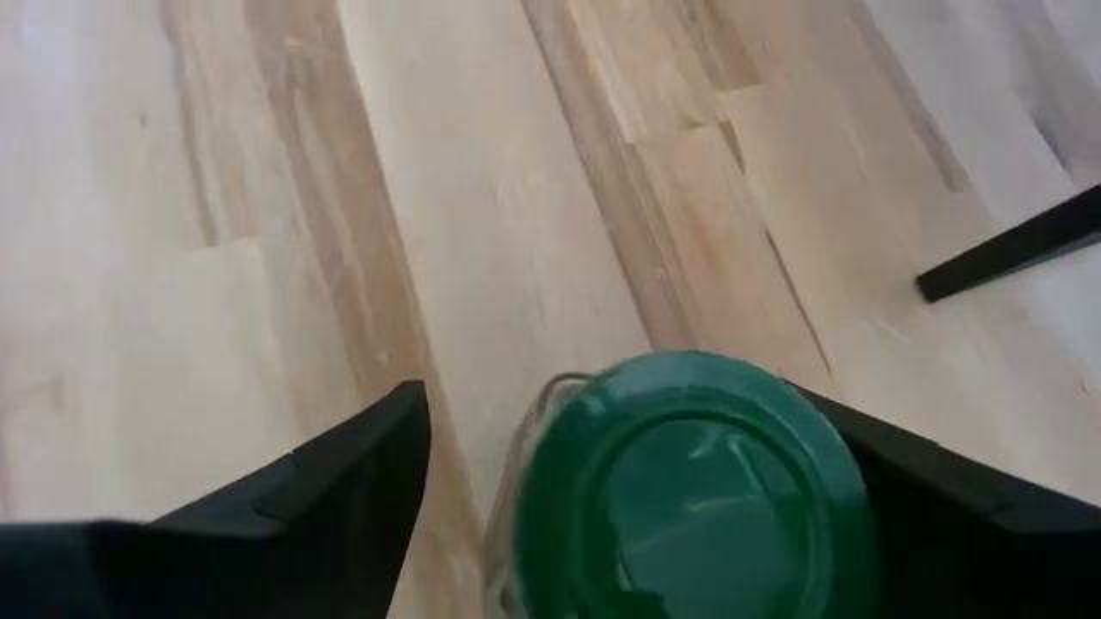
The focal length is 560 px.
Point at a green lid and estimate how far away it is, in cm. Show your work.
Pixel: (694, 513)
Opposite edges: (523, 485), (862, 485)
Span in the image = 862 - 523 = 339 px
Actual span ≈ 4.2 cm
Depth = focal length × actual span / span in the image = 560 × 4.2 / 339 = 6.9 cm
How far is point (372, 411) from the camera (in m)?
0.089
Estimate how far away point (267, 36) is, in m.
0.206
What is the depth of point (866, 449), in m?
0.076
